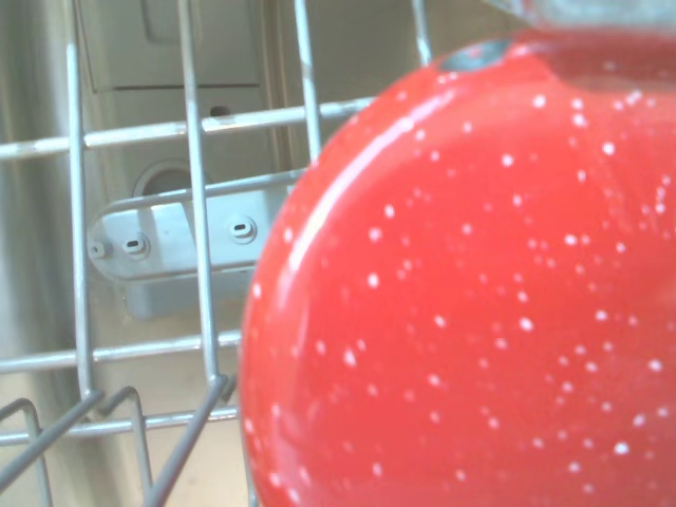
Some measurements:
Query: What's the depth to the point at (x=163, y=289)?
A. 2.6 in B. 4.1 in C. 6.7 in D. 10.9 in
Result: D
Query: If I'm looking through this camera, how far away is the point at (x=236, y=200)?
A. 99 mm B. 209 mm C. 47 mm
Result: B
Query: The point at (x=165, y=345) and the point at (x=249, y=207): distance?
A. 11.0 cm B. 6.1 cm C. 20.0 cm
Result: B
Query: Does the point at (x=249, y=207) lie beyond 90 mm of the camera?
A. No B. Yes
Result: B
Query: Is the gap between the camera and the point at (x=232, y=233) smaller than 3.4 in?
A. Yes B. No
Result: B
